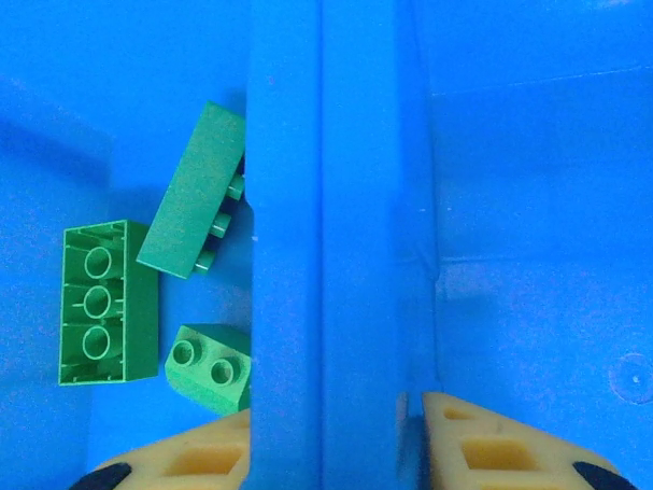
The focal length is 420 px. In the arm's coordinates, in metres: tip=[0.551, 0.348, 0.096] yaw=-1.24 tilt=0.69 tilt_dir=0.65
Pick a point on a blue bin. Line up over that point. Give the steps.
Blue bin: pixel (463, 228)
Spot straight below the gripper: (350, 418)
Offset right in the image: about 0.028 m
Offset up in the image: about 0.058 m
Image right, in the arm's axes = (cos(yaw), sin(yaw)) = (cos(-1.24), sin(-1.24)) = (0.325, -0.946)
Image up, in the arm's axes = (-sin(yaw), cos(yaw)) = (0.946, 0.325)
Move = offset right * image right + offset up * image up = 0.028 * (0.325, -0.946) + 0.058 * (0.946, 0.325) = (0.064, -0.008) m
New position = tip + move = (0.551, 0.348) + (0.064, -0.008) = (0.615, 0.340) m
Distance to move = sqrt(0.064^2 + (-0.008)^2) = 0.064 m
Lined up before moving (within 0.02 m)? 0.064 >= 0.02, so no
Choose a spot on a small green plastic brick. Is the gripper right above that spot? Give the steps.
Small green plastic brick: pixel (109, 325)
Spot straight below the gripper: (350, 418)
Offset right in the image: about -0.110 m
Offset up in the image: about 0.025 m
Image right, in the arm's axes = (cos(yaw), sin(yaw)) = (cos(-1.24), sin(-1.24)) = (0.325, -0.946)
Image up, in the arm's axes = (-sin(yaw), cos(yaw)) = (0.946, 0.325)
Move = offset right * image right + offset up * image up = -0.110 * (0.325, -0.946) + 0.025 * (0.946, 0.325) = (-0.012, 0.112) m
New position = tip + move = (0.551, 0.348) + (-0.012, 0.112) = (0.539, 0.460) m
Distance to move = sqrt((-0.012)^2 + 0.112^2) = 0.113 m
Lined up (within 0.02 m)? 0.113 >= 0.02, so no
